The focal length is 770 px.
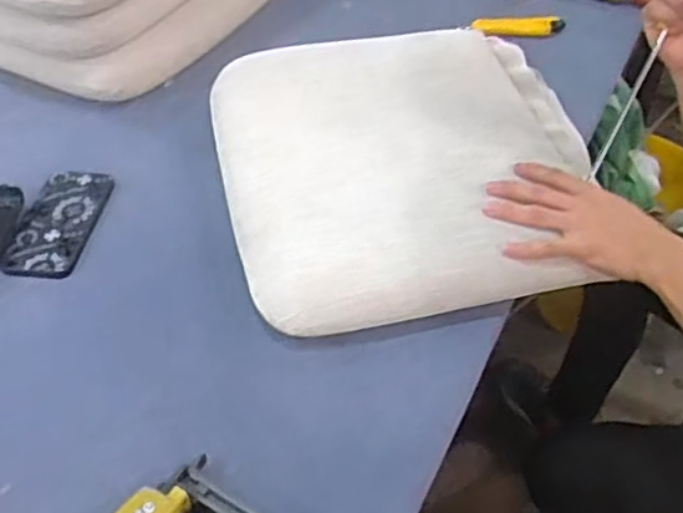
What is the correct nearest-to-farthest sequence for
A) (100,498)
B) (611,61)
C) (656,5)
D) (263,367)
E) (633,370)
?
1. (100,498)
2. (263,367)
3. (656,5)
4. (611,61)
5. (633,370)

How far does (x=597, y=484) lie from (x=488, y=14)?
78.7cm

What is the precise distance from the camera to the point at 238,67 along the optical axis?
3.362 ft

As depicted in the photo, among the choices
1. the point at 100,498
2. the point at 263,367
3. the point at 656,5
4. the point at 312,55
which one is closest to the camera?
the point at 100,498

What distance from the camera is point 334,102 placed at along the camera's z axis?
96.1cm

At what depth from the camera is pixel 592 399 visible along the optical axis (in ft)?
4.716

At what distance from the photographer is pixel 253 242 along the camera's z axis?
2.724ft

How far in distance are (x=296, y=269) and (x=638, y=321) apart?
0.733 meters

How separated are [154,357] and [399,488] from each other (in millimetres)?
275

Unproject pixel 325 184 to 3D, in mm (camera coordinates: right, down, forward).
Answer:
(-17, -77, 836)

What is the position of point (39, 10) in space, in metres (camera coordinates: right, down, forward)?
(-0.389, -0.316, 1.000)

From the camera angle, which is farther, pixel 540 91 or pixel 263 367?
pixel 540 91

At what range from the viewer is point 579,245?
800mm

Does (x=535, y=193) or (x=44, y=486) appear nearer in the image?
(x=44, y=486)

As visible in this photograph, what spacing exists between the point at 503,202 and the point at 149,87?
577 millimetres

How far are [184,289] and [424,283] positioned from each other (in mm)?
256

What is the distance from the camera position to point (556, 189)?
819 millimetres

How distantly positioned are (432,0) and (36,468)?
97.1cm

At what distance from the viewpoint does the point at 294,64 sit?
1009 mm

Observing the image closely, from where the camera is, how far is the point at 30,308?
82.7cm

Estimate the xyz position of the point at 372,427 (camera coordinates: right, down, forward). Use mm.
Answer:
(29, 158, 712)

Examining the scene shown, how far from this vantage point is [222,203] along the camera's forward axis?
35.59 inches

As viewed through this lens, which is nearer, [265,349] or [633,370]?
[265,349]
